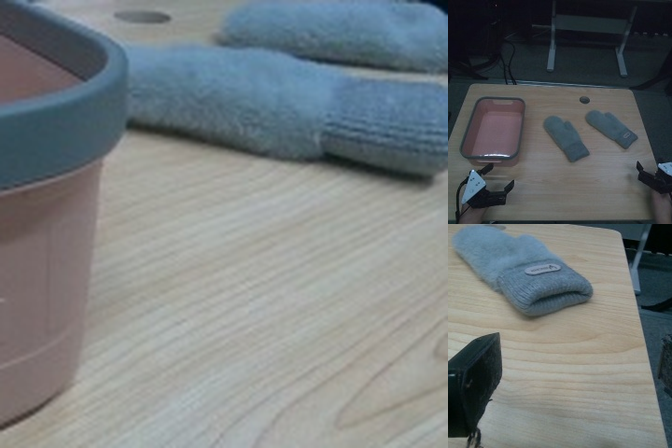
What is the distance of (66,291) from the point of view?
0.149 m

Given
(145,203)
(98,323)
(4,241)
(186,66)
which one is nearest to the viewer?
(4,241)

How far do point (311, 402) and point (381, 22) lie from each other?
363 mm

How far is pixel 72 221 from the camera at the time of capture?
0.455 ft

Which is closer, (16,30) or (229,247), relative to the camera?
(16,30)

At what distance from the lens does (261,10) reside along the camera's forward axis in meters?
0.478

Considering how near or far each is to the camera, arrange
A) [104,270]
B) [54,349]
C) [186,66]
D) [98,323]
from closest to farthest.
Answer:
1. [54,349]
2. [98,323]
3. [104,270]
4. [186,66]

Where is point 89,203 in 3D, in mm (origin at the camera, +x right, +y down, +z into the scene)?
(-31, -5, 145)

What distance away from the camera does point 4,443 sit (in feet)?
0.506

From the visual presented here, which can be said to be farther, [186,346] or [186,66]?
[186,66]

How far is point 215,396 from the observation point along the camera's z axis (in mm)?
181

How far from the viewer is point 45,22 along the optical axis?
0.166 m

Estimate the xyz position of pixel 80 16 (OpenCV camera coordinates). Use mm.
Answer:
(-124, -178, 536)

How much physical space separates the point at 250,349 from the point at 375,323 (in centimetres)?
4.7

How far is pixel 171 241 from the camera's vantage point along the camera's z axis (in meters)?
0.249

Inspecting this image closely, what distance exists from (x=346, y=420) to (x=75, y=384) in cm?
7.6

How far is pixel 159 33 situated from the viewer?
511 millimetres

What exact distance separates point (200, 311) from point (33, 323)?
0.256 feet

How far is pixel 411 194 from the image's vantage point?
1.021ft

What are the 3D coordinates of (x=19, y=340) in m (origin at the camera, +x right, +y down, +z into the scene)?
(-0.048, 0.028, 0.143)

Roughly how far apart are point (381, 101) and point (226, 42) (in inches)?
7.91

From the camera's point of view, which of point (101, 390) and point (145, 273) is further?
point (145, 273)

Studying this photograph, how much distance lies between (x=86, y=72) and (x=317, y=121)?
7.11 inches
